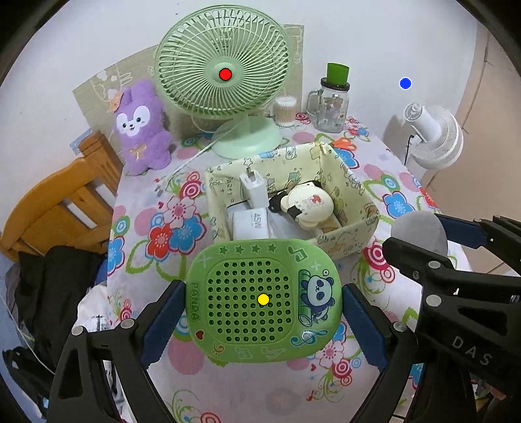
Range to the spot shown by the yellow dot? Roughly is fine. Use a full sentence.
The spot shown by the yellow dot sits 4 in from the camera.
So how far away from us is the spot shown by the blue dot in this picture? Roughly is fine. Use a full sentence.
From the lens, the spot shown by the blue dot is about 19 in away.
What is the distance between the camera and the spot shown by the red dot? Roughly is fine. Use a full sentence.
The spot shown by the red dot lies at roughly 9 in from the camera.
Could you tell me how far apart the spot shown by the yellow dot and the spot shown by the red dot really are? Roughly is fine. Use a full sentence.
The straight-line distance between the spot shown by the yellow dot and the spot shown by the red dot is 11 in.
